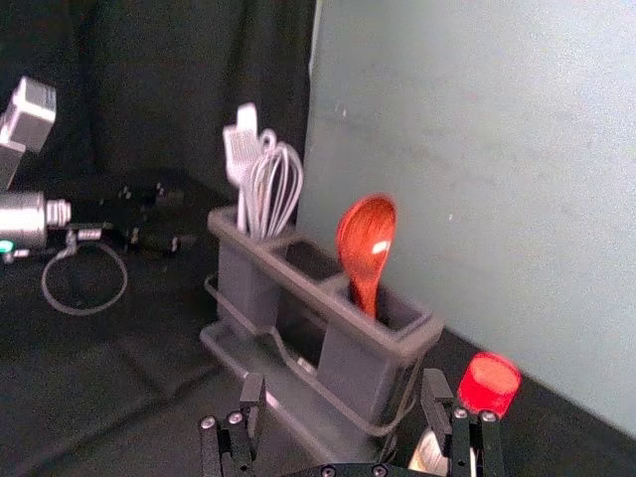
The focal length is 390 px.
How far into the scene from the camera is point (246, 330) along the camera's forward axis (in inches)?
15.56

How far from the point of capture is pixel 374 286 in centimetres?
31.1

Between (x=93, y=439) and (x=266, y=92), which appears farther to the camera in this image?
(x=266, y=92)

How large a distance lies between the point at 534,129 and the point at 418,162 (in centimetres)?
22.8

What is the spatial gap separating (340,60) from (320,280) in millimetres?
725

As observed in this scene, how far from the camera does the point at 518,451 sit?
1.280ft

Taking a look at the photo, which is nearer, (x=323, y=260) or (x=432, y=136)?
(x=323, y=260)

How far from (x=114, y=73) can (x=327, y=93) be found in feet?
1.53

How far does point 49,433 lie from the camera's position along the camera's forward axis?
33.3 centimetres

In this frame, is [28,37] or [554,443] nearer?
[554,443]

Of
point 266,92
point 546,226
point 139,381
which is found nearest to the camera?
point 139,381

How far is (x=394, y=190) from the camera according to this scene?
897mm

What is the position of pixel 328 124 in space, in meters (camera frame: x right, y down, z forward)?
(0.028, -0.286, 0.976)

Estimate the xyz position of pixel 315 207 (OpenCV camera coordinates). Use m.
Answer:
(-0.005, -0.089, 1.077)

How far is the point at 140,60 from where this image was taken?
789mm

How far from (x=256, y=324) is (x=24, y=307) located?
28.4cm

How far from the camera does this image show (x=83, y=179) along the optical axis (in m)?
0.80

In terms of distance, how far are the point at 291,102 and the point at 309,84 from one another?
6.2cm

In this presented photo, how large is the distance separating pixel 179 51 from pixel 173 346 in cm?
65.8

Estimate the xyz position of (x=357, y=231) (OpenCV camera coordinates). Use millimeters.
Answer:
(30, -6, 295)

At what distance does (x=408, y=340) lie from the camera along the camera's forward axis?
26.3 cm

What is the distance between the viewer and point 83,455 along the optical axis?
322 mm

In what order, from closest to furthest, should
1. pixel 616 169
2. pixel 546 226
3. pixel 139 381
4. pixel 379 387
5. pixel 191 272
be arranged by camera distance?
1. pixel 379 387
2. pixel 139 381
3. pixel 191 272
4. pixel 616 169
5. pixel 546 226
